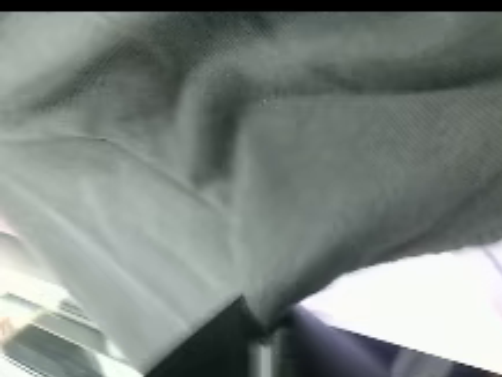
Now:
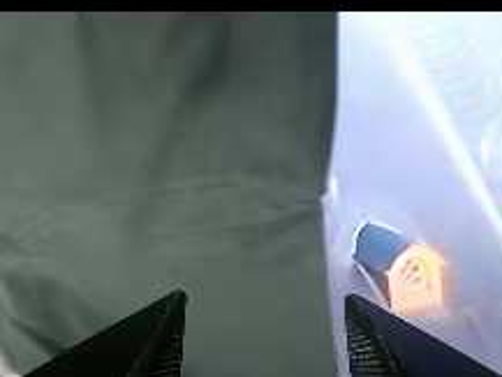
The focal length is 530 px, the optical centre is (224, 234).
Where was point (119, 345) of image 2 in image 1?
on the gripper
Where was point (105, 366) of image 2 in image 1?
on the gripper
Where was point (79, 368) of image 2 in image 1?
on the gripper
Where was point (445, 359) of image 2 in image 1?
on the gripper
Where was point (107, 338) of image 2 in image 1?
on the gripper
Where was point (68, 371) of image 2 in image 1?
on the gripper
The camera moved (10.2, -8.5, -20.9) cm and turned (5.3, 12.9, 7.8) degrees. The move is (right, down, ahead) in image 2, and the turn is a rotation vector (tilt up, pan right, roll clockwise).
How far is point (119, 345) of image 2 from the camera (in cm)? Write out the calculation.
In image 1: it moves with the camera, so can't triangulate
Depth ≈ 12.9 cm
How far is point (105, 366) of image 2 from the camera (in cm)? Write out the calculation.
In image 1: it moves with the camera, so can't triangulate
Depth ≈ 11.8 cm
